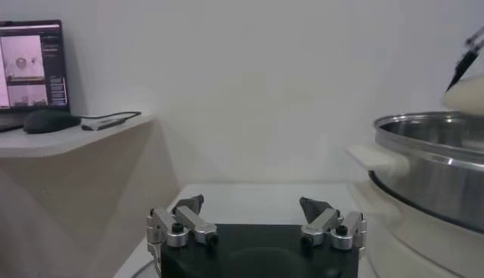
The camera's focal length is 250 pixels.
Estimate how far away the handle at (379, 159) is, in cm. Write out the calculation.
True span: about 7.8 cm
Edge pixels: (347, 150), (408, 168)
Span in the image = sqrt((408 - 347)^2 + (168 - 150)^2) = 64 px
Depth = focal length * true span / span in the image = 250 * 7.8 / 64 = 30.5 cm
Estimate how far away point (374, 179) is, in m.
0.344
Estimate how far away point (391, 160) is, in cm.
28.3
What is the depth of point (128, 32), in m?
0.657
